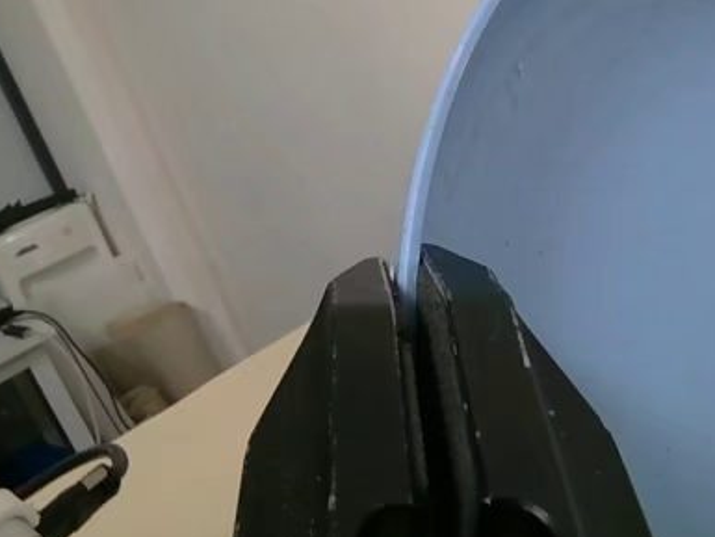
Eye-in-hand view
1. What is the direct line distance between the blue plate at 712,164 and the point at 402,422? Answer in centimetres. Round it. Spell it out.
Ten centimetres.
2. Any idea how far the point at 623,368 is from the point at 686,482? Answer in centimetres. Round it. Spell it out.
Two centimetres.
3. I'd like to know the distance between the point at 688,117 and the point at 467,411. Answer in centimetres. Round it. Spell it out.
Ten centimetres.
4. What is the Euclidean distance between the point at 342,339 and the point at 624,227? Answer in centimetres. Round it. Spell it out.
Eight centimetres.
5. What's the depth to the blue plate at 712,164? Answer in centimetres. Round it. Spell it out.
Fourteen centimetres.
6. Which of the point at 624,227 or the point at 342,339 is the shorter distance from the camera?
The point at 342,339.
7. Need the closer of the point at 623,368 and the point at 402,422 to the camera.
The point at 402,422.
